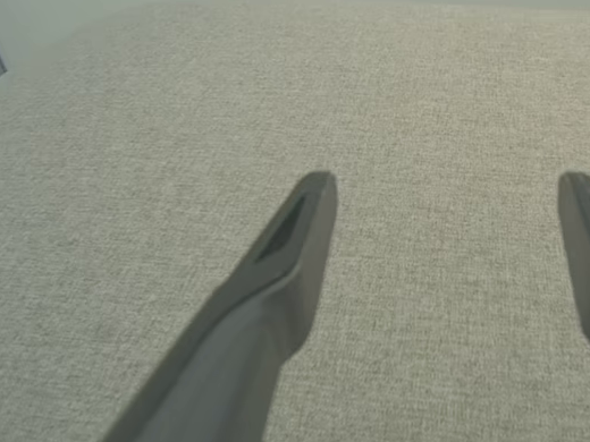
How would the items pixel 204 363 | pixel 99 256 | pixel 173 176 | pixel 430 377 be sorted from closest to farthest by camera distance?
pixel 204 363
pixel 430 377
pixel 99 256
pixel 173 176

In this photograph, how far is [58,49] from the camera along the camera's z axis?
1.434ft

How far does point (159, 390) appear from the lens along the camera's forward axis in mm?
72

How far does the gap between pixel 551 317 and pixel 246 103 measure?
204mm

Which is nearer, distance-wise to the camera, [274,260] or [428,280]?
[274,260]

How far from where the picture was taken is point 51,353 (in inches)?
8.78

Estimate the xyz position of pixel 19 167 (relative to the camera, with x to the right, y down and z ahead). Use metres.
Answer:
(-0.134, -0.028, 0.311)

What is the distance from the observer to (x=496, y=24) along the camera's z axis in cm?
37.0

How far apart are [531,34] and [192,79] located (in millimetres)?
226

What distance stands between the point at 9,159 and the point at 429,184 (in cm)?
21.7

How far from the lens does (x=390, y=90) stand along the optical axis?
308mm

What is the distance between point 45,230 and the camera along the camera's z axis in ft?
0.886

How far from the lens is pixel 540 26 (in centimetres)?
36.0

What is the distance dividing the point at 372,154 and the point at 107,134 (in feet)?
0.478

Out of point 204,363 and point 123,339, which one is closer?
point 204,363

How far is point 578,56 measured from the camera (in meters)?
0.315

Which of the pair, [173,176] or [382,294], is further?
[173,176]

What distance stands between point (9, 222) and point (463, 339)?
20.6cm

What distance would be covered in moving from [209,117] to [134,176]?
2.10 inches

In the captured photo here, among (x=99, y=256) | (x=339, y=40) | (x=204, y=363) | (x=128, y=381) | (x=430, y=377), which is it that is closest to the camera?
(x=204, y=363)

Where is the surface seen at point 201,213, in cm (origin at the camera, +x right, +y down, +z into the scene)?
(-3.9, -0.4, 25.9)

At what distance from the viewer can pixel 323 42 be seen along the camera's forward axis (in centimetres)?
37.2

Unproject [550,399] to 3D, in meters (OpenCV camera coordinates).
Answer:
(0.081, 0.058, 0.171)
